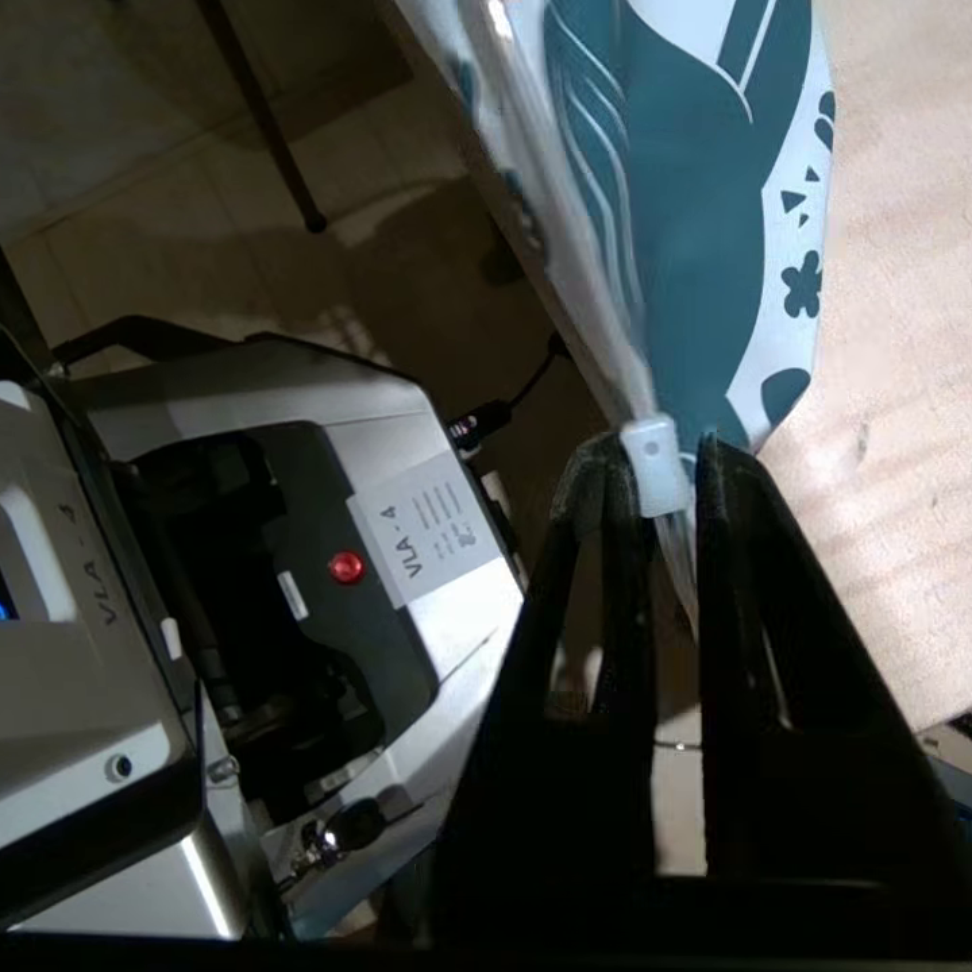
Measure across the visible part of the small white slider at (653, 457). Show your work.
True size ≈ 1.3 cm
Endpoints: (642, 419), (670, 513)
Size in the image = √((670 − 642)² + (513 − 419)²) = 98 px
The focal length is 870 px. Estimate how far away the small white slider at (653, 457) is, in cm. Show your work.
Depth = focal length × true size ÷ size in the image = 870 × 1.3 ÷ 98 = 11.5 cm
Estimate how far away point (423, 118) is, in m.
1.05
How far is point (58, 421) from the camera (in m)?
0.43
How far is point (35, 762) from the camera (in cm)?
33.4
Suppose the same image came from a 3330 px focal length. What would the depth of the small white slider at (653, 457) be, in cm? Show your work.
Depth = focal length × true size ÷ size in the image = 3330 × 1.3 ÷ 98 = 44.2 cm
